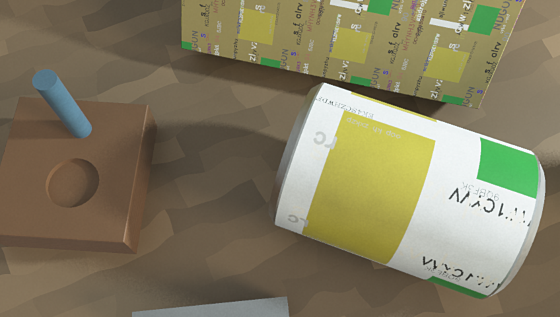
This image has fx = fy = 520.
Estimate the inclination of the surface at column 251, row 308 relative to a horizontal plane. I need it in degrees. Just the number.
0
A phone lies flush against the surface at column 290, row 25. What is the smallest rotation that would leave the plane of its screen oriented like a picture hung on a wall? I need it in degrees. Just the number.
30
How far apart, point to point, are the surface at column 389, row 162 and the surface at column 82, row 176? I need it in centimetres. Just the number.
15
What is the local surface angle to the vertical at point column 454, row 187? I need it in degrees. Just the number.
79
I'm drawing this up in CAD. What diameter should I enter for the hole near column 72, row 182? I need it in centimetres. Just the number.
3
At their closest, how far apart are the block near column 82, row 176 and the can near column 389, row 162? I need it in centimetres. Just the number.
7
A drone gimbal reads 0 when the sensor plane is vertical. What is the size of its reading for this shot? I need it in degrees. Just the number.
67
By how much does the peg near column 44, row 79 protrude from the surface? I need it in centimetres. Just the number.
5
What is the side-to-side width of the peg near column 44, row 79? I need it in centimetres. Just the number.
1
